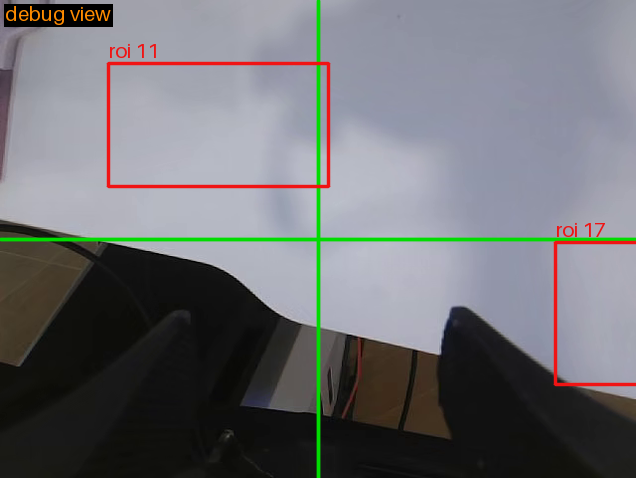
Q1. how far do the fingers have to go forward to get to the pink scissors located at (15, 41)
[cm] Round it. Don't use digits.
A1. Eighteen centimetres.

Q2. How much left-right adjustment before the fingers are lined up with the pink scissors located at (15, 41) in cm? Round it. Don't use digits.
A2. Sixteen centimetres left.

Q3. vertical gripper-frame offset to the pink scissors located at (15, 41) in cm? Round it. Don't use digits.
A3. Five centimetres up.

